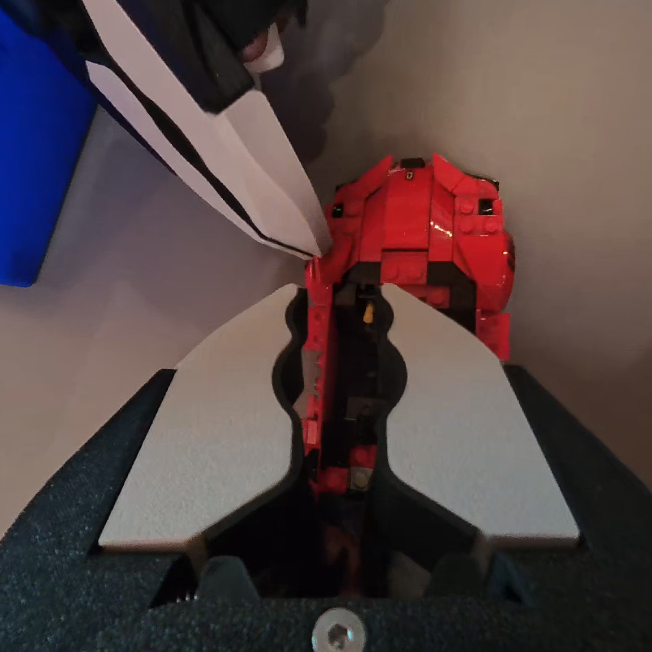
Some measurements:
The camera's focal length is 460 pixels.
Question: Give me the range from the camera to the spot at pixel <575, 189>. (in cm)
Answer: That's 17 cm.

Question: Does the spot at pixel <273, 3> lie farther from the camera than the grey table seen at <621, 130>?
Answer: Nope

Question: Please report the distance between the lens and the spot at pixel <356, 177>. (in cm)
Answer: The depth is 19 cm.

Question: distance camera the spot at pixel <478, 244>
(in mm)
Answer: It's about 147 mm away.

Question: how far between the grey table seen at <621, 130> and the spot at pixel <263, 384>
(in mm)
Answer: Close to 165 mm.

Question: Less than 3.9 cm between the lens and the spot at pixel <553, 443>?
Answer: Nope

